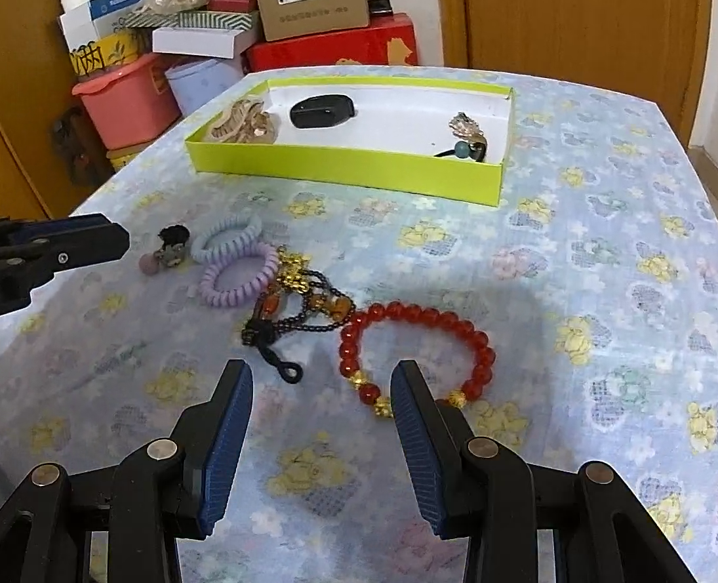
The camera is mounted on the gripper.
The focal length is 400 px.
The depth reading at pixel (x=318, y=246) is 26 cm.
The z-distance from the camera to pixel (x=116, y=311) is 24 cm.
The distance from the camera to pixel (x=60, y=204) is 76 cm.
